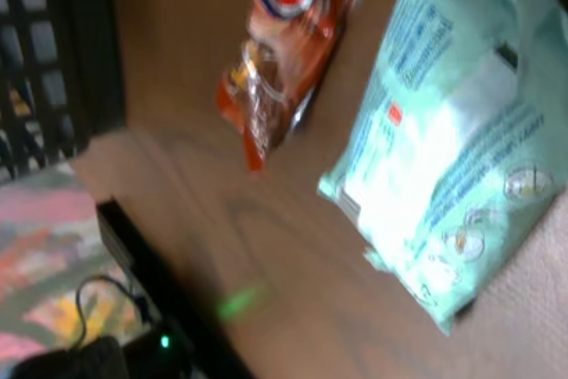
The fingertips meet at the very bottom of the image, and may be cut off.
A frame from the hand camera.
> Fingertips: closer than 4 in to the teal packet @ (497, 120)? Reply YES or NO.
YES
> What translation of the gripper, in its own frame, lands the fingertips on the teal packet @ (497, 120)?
right: 1.5 in / up: 1.7 in / forward: 1.3 in
